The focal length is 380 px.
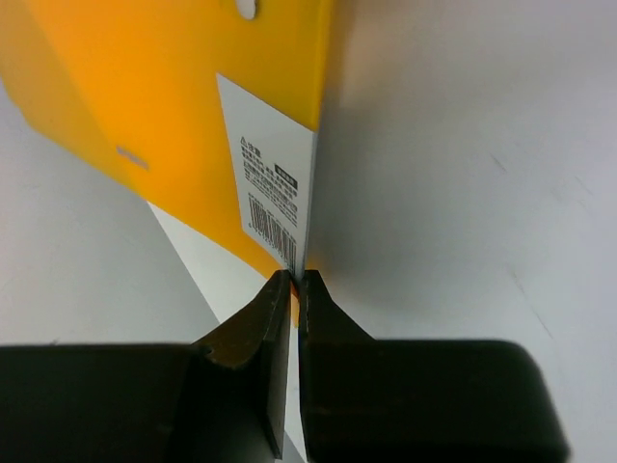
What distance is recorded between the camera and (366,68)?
0.322ft

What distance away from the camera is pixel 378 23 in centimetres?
9.1

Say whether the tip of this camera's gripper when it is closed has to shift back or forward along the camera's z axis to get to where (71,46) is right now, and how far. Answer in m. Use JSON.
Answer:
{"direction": "forward", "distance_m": 0.023}

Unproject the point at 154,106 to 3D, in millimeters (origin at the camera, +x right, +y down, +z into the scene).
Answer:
(-66, -55, 159)

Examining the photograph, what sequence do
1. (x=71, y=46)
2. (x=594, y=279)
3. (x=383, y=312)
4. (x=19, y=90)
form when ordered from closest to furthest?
(x=594, y=279) → (x=383, y=312) → (x=71, y=46) → (x=19, y=90)

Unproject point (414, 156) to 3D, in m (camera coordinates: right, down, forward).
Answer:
(0.028, -0.022, 0.104)

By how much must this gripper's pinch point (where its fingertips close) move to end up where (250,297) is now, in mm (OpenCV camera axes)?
(-27, 16, 52)

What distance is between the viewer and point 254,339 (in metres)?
0.080

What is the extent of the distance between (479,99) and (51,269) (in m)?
0.303

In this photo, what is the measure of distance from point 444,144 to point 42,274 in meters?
0.293

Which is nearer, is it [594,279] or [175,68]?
[594,279]

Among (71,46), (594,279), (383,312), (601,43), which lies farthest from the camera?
(71,46)

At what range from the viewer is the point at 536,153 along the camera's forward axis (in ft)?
0.281

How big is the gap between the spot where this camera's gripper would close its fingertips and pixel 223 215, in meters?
0.049

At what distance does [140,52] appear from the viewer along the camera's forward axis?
0.471ft

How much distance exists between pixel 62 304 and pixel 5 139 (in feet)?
0.403

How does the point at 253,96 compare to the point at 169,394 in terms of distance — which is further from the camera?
the point at 253,96

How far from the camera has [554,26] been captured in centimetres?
7.2

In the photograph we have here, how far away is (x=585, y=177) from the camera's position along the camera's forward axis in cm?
8.2

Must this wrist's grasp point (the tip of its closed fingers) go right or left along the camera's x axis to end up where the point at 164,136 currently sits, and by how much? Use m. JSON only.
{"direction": "left", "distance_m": 0.060}

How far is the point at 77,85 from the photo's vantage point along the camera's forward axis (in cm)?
19.0

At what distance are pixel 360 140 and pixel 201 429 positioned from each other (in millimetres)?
89

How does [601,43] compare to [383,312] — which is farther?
[383,312]

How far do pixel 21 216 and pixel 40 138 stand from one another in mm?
58

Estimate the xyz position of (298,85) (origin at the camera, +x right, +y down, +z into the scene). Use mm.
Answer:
(-4, -43, 107)

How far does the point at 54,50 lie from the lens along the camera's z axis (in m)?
0.185
